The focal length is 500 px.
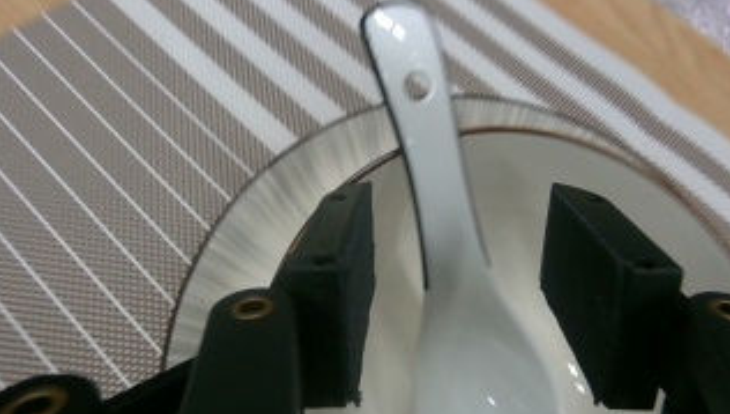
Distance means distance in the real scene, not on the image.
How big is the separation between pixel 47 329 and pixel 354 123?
12.1 cm

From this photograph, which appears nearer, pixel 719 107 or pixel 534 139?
pixel 534 139

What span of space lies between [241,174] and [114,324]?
0.221 ft

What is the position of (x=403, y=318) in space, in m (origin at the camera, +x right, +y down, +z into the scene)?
(0.013, 0.036, 0.162)

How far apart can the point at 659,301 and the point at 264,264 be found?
122mm

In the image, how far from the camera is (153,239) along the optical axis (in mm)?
187

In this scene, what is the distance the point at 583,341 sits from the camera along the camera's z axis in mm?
83

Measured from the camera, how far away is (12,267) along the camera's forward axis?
0.18m

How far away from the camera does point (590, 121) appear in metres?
0.21

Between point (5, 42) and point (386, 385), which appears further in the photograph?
point (5, 42)

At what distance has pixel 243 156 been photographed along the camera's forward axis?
202 millimetres

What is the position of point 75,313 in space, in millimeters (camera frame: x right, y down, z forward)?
(-96, 35, 176)

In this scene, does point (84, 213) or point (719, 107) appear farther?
point (719, 107)

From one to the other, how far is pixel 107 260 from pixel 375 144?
0.10m

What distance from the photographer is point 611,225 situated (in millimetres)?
80

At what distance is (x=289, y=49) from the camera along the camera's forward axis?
22.4 cm

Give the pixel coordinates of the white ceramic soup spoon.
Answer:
[447, 274]

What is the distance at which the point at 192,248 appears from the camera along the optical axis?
0.610 feet
